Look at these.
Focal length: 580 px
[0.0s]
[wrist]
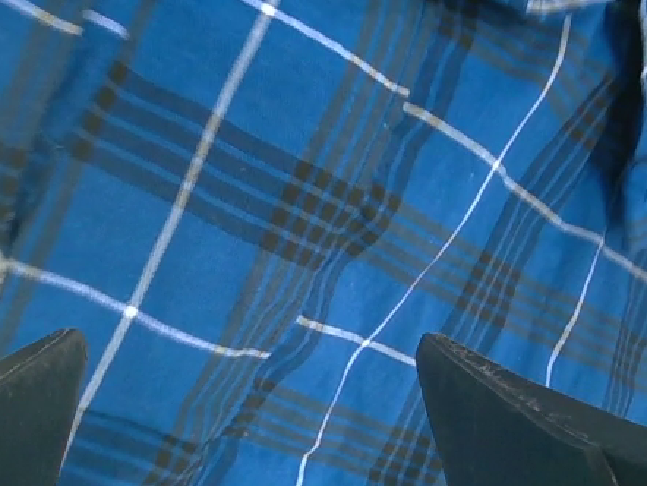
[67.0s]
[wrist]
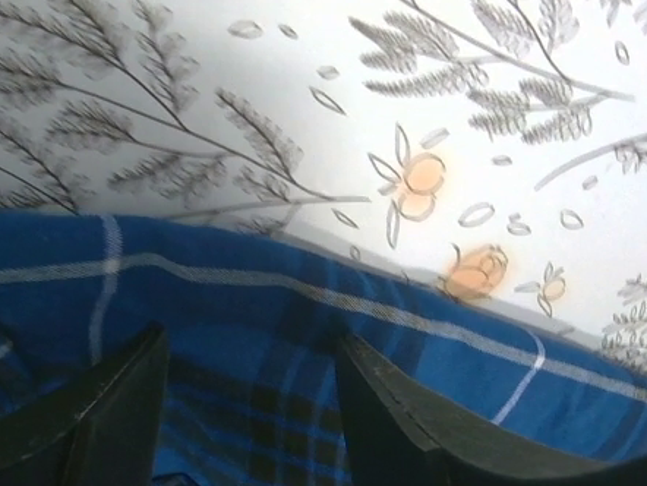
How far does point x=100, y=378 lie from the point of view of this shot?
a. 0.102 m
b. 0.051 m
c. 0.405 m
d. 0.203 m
a. 0.102 m
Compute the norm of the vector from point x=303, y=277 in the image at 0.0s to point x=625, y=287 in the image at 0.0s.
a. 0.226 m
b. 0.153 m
a. 0.226 m
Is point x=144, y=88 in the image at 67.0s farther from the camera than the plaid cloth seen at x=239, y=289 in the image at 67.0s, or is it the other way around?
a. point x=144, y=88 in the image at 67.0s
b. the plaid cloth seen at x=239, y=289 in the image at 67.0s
b. the plaid cloth seen at x=239, y=289 in the image at 67.0s
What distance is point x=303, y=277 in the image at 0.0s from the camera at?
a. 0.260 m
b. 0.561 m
a. 0.260 m
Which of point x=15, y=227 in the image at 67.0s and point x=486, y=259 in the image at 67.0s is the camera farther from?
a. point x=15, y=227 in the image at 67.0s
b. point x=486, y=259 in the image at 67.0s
b. point x=486, y=259 in the image at 67.0s
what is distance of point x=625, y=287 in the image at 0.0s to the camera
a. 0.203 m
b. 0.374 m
b. 0.374 m
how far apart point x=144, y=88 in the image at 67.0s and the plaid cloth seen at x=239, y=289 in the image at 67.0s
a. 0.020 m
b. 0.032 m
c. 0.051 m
c. 0.051 m
